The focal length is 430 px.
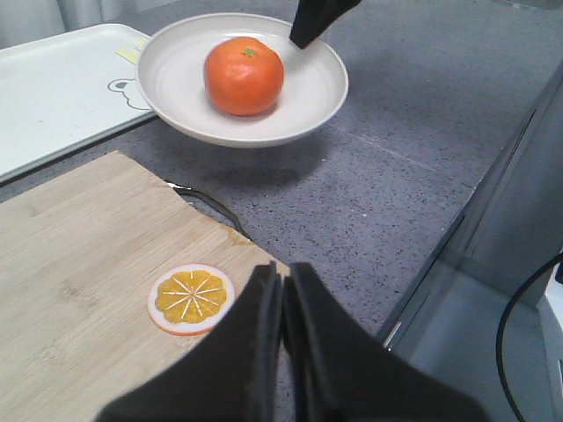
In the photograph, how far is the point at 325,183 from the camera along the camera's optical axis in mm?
430

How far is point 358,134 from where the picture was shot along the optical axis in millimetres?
500

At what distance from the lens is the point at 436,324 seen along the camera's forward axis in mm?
1285

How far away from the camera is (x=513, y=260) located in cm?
126.3

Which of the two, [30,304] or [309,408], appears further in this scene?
[30,304]

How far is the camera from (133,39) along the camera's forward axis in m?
0.66

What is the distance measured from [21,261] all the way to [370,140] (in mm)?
358

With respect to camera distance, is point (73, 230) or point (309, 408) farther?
point (73, 230)

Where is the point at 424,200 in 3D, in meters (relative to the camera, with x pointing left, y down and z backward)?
(-0.137, 0.009, -0.418)

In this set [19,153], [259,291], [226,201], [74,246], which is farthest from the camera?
[19,153]

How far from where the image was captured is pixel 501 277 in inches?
52.00

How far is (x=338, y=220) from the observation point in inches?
15.40

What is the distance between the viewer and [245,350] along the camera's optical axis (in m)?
0.08

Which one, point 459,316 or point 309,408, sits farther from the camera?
point 459,316

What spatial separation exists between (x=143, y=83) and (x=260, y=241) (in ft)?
0.56

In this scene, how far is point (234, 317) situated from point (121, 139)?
42.3 centimetres

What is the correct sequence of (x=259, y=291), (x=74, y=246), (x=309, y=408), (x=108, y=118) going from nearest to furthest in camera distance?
1. (x=309, y=408)
2. (x=259, y=291)
3. (x=74, y=246)
4. (x=108, y=118)

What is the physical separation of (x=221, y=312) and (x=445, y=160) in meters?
0.31

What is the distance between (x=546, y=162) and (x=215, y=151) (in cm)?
91.5

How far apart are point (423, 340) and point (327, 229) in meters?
1.01

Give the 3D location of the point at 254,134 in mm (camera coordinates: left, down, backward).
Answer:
(25, -51, -391)

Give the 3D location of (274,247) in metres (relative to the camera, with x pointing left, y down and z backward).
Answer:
(0.007, 0.047, -0.362)

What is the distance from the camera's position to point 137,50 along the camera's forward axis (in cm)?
62.9
